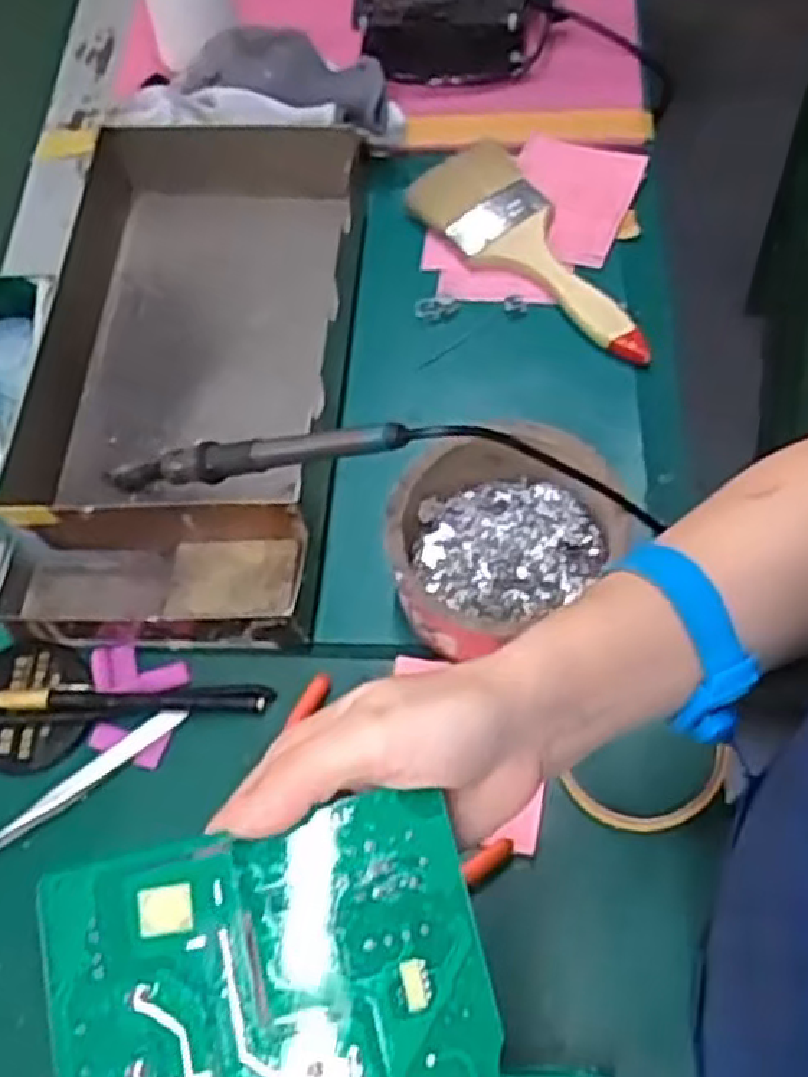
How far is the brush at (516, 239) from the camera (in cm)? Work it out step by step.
Edge pixels: (452, 154), (645, 365)
Real span parallel to the image plane ≈ 18.3 cm
Apparent span = √((645 − 452)² + (365 − 154)²) = 286 px
Focal length ≈ 1010 px
Depth = focal length × real span / apparent span = 1010 × 18.3 / 286 = 64.6 cm
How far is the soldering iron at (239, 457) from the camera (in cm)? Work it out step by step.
Edge pixels: (109, 472), (406, 444)
Real span parallel to the image plane ≈ 15.5 cm
Apparent span = √((406 − 109)² + (472 − 444)²) = 298 px
Depth = focal length × real span / apparent span = 1010 × 15.5 / 298 = 52.5 cm
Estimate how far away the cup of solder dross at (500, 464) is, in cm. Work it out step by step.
Edge pixels: (401, 609), (602, 455)
Real span parallel to the image plane ≈ 13.4 cm
Apparent span = √((602 − 401)² + (609 − 455)²) = 253 px
Depth = focal length × real span / apparent span = 1010 × 13.4 / 253 = 53.5 cm
